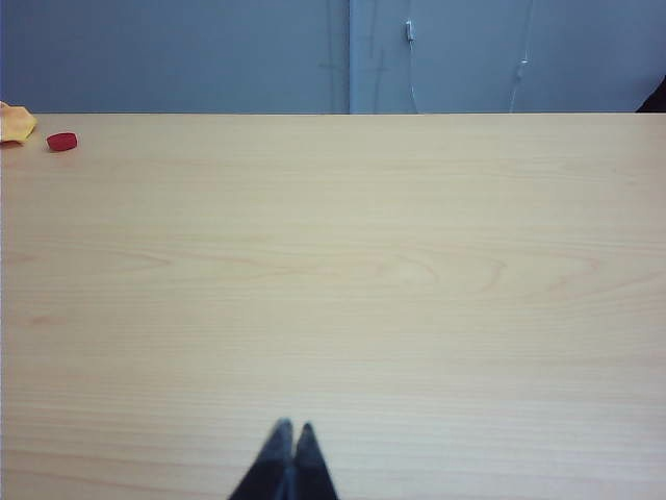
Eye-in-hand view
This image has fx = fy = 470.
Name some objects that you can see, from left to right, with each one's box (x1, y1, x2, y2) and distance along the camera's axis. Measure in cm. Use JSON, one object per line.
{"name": "yellow cloth", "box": [0, 101, 36, 142], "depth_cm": 63.3}
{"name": "red bottle cap", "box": [47, 132, 77, 151], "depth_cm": 59.2}

